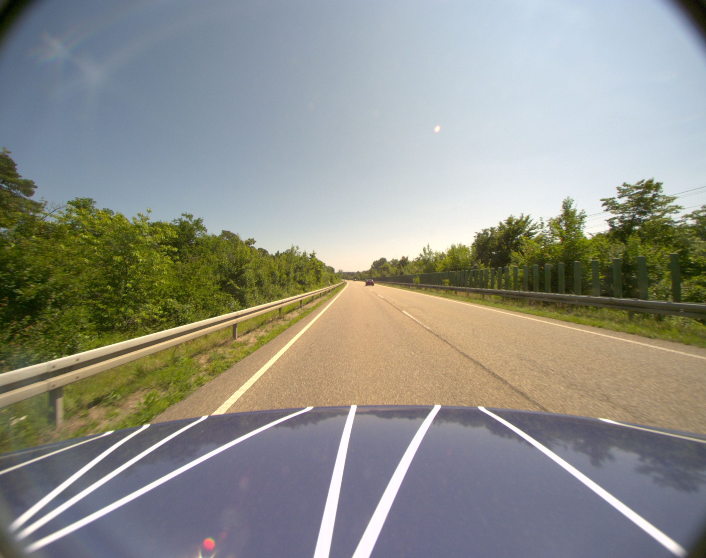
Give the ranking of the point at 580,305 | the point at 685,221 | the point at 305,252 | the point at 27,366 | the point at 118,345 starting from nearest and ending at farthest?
the point at 27,366, the point at 118,345, the point at 580,305, the point at 685,221, the point at 305,252

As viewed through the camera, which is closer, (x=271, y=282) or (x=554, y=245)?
(x=554, y=245)

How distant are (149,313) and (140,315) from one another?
0.48m

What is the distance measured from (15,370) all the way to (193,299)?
247 inches

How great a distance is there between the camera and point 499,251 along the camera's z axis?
25.5 meters

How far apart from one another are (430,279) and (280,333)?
20313mm

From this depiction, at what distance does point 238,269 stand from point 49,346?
854 centimetres

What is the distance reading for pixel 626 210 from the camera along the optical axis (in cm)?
1533

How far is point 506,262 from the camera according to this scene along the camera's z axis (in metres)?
25.3

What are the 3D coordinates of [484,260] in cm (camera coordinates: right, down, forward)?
(1478, -242, 2806)

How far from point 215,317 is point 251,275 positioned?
3.82 metres

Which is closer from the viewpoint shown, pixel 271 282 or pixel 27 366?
pixel 27 366

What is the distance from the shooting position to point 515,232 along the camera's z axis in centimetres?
2387

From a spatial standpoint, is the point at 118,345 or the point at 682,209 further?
the point at 682,209

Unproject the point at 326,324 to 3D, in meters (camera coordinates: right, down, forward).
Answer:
(-1.03, 1.60, 9.23)

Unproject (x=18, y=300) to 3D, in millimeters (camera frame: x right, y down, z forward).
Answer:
(-6473, 354, 4781)

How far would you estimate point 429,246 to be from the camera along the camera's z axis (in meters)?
36.6

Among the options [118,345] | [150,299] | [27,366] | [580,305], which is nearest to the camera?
[27,366]

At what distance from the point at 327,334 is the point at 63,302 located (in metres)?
6.37

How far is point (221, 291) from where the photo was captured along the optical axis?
1487 centimetres

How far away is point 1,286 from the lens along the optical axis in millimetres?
4945

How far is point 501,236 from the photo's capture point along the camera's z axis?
25.5 meters

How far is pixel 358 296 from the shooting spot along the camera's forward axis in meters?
23.2
